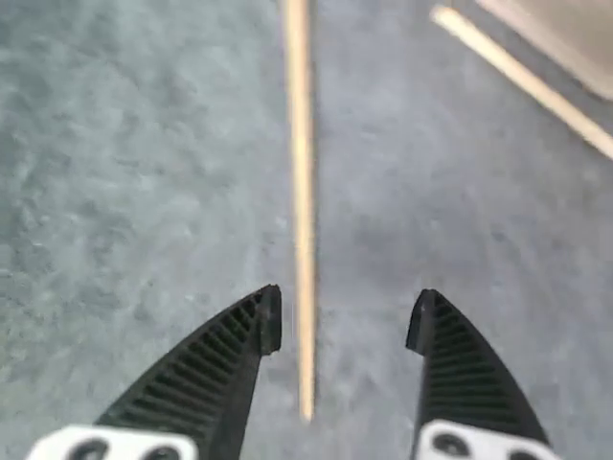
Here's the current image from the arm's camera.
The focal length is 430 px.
What is the depth value of point x=161, y=220?
Options: 305 mm | 162 mm
162 mm
Distance of point x=198, y=181 from the lens?
Options: 81 mm | 41 mm | 315 mm | 159 mm
159 mm
In terms of distance to the camera, which is greater: point x=167, y=172 or point x=374, y=413?
Options: point x=167, y=172 | point x=374, y=413
point x=374, y=413
